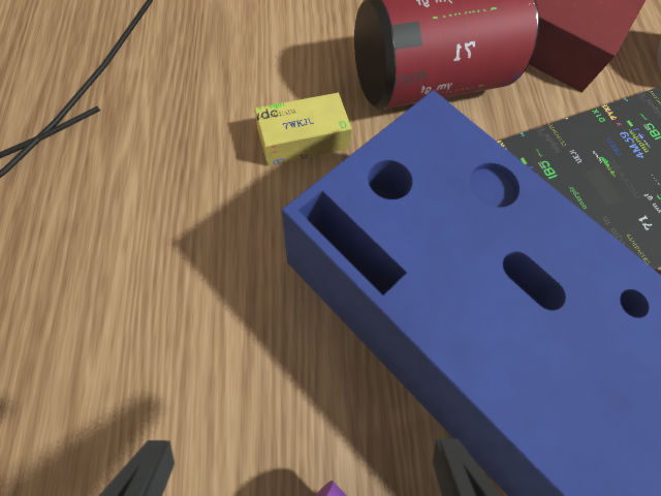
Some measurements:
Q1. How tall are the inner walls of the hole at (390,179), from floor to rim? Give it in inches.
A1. 1.2 in.

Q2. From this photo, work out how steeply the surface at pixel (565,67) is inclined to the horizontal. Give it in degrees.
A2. 90 degrees.

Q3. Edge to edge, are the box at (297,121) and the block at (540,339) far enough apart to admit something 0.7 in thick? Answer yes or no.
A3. Yes.

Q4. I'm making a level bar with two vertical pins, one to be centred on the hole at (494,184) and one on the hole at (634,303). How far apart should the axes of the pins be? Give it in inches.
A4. 3.2 in.

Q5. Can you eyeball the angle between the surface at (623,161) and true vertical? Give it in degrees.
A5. 90 degrees.

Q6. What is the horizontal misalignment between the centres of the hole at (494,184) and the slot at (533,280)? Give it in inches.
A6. 2.0 in.

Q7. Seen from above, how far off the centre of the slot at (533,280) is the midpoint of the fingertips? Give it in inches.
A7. 4.8 in.

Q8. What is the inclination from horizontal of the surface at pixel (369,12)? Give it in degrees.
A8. 90 degrees.

